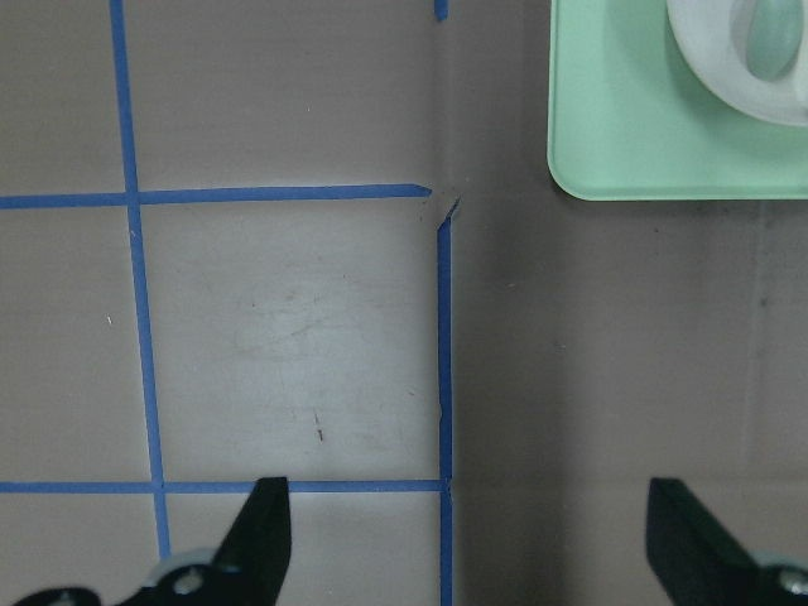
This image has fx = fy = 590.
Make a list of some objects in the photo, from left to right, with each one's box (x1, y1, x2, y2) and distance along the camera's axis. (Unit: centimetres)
- light green tray: [548, 0, 808, 201], 43.7 cm
- white bowl: [667, 0, 808, 126], 42.3 cm
- pale green object: [746, 0, 803, 81], 42.1 cm

